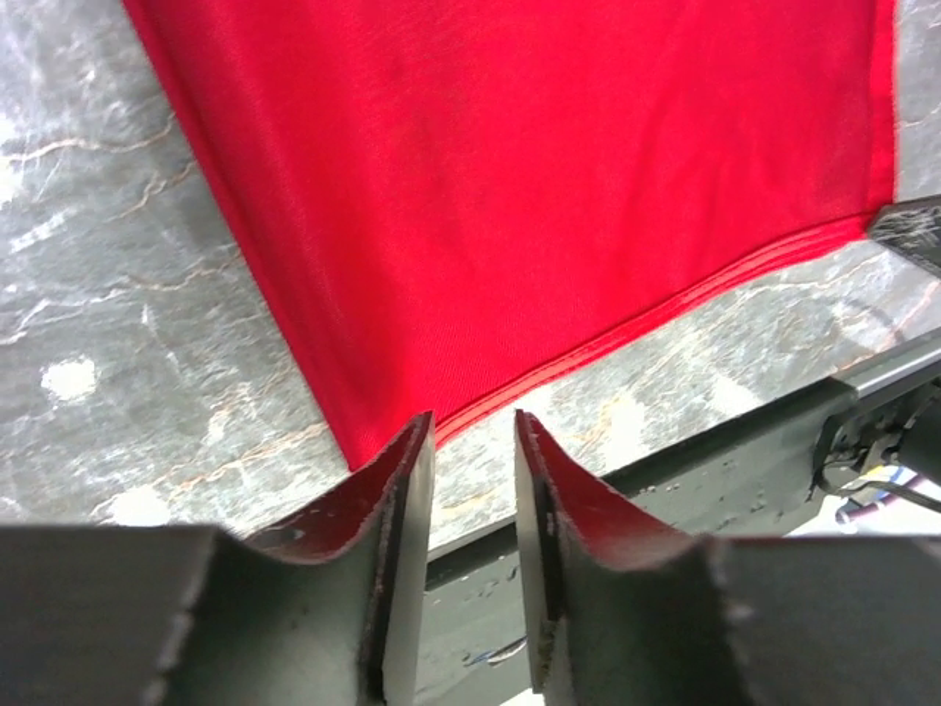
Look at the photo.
- fingertip-to-red cloth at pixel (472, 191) distance: 66 millimetres.
